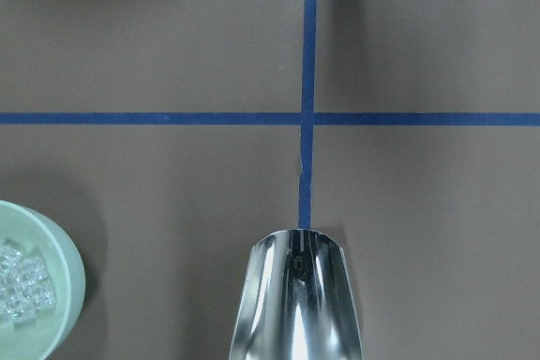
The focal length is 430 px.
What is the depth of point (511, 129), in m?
0.339
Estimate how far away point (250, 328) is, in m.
0.326
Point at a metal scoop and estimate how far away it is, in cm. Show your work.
Location: (295, 330)
Edges: (235, 326), (358, 326)
Size in pixels = 358 - 235 = 123 px
Real size: about 9.3 cm
Depth = focal length * real size / size in pixels = 430 * 9.3 / 123 = 32.5 cm
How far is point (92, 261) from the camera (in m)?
0.371
